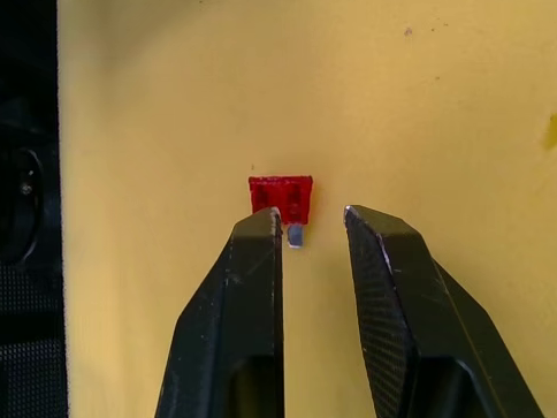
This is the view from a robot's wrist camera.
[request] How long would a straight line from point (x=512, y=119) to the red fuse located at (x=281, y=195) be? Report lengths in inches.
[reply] 2.3
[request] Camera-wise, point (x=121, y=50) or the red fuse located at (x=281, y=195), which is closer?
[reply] red fuse located at (x=281, y=195)
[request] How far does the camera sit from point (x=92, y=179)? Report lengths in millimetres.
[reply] 188
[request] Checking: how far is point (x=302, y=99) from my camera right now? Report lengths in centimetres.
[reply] 12.7
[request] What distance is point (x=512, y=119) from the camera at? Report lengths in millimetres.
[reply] 95
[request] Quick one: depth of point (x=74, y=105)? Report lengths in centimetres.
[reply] 20.1
